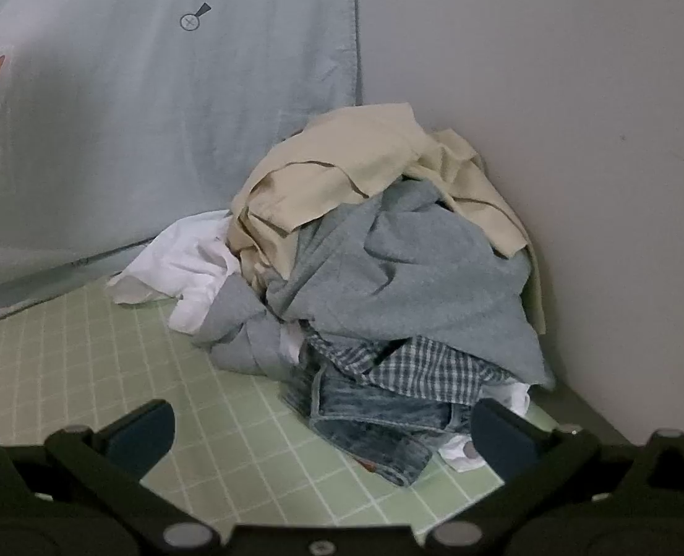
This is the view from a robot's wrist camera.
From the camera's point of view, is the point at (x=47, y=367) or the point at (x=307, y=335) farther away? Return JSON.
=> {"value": "point at (x=47, y=367)"}
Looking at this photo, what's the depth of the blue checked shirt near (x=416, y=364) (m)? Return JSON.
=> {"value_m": 0.377}
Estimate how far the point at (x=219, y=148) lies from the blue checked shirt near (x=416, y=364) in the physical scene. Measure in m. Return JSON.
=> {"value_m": 0.483}
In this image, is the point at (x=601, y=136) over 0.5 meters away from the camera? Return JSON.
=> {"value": false}
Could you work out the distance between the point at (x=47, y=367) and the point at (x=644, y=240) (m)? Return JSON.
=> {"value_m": 0.683}
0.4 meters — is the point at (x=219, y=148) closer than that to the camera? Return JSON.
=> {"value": false}
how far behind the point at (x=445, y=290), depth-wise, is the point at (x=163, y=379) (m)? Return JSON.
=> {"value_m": 0.107}
